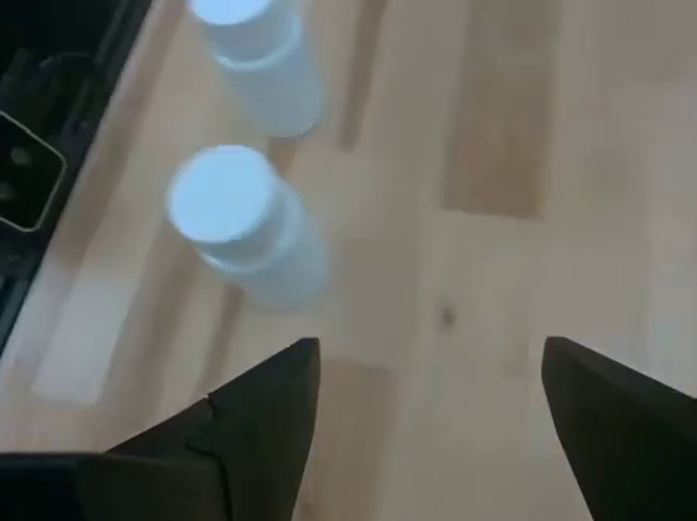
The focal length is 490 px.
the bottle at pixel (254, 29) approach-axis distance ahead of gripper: 4.2 in
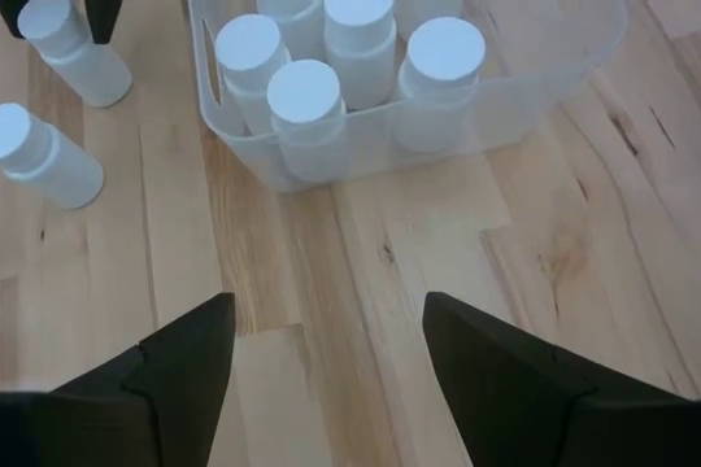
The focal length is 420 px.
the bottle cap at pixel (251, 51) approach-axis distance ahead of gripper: 5.5 in
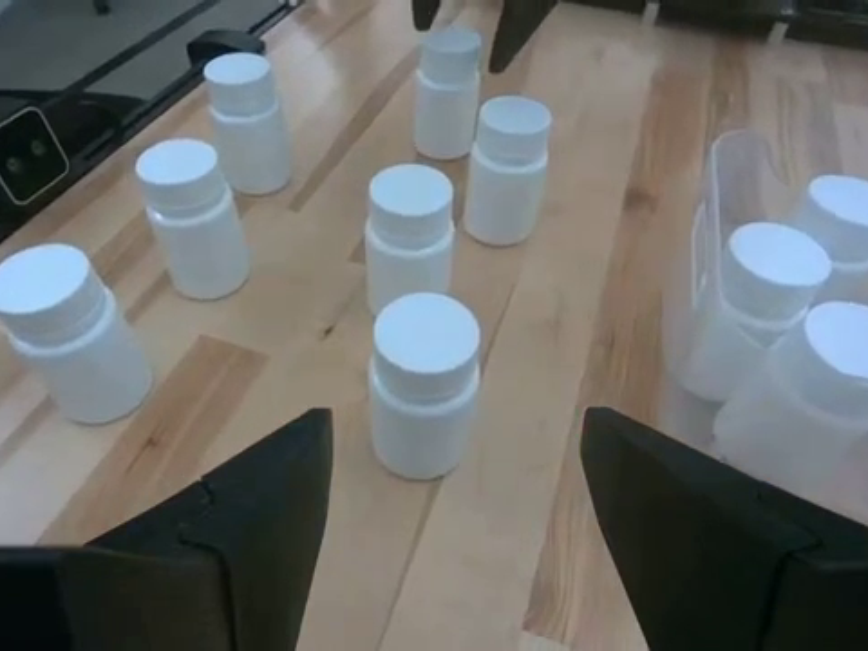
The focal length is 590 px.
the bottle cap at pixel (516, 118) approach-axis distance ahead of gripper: 8.2 in
